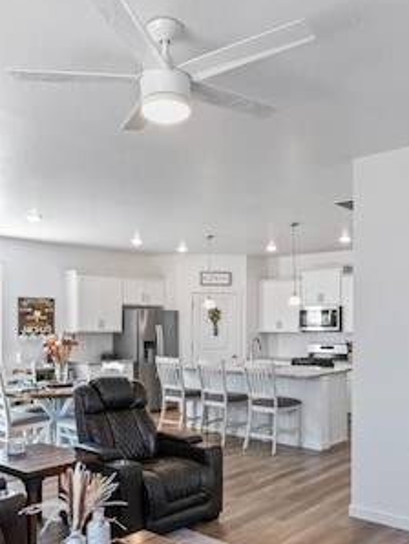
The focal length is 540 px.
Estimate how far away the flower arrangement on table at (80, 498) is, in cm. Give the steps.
Opposite edges: (41, 522), (116, 474)
True size ≈ 33.3 cm
Size in pixels = √((116 - 41)² + (522 - 474)²) = 89 px
Distance = focal length · true size / size in pixels = 540 · 33.3 / 89 = 202.0 cm
